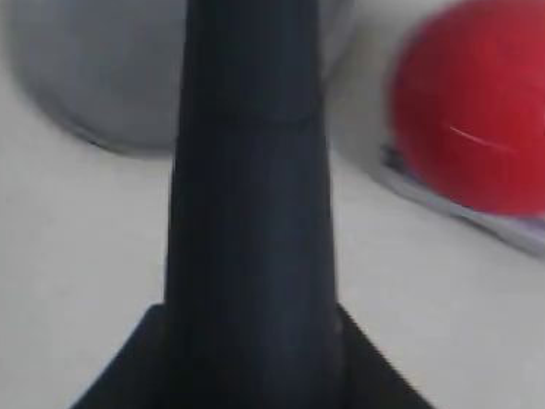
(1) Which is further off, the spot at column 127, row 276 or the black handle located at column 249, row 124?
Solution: The spot at column 127, row 276
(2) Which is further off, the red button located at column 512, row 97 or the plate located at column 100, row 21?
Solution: The plate
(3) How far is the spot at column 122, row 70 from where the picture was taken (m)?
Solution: Approximately 0.388 m
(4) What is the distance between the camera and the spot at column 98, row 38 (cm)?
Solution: Approximately 39.7 cm
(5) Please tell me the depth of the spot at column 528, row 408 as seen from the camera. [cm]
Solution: Approximately 29.6 cm
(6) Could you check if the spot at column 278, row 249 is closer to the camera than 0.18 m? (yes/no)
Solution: Yes
